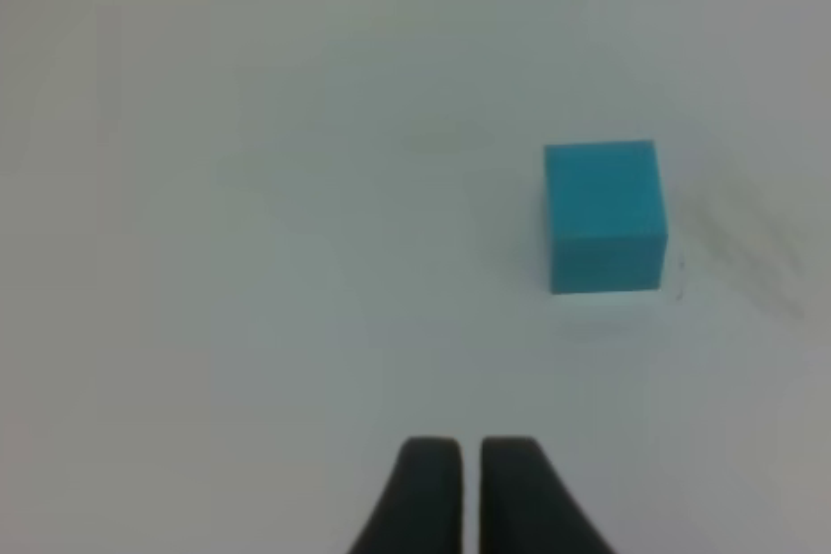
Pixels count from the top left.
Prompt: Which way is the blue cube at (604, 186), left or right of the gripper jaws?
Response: Right.

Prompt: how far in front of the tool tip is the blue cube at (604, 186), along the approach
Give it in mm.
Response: 241 mm.

